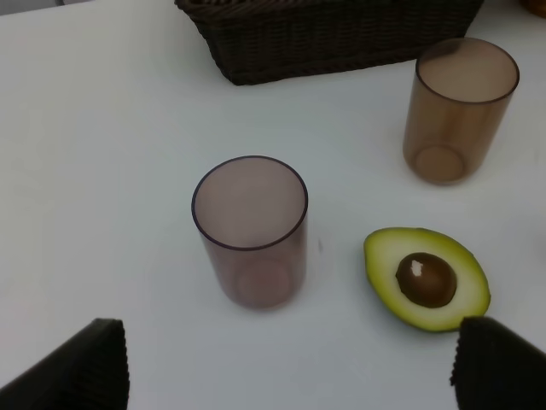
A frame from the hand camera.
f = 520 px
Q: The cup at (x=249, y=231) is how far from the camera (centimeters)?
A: 39.5cm
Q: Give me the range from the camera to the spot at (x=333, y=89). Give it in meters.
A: 0.512m
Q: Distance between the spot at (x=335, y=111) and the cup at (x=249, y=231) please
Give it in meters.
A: 0.166m
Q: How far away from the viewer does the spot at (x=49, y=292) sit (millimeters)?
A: 402mm
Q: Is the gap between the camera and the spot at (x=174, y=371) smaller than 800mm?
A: Yes
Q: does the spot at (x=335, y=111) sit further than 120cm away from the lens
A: No
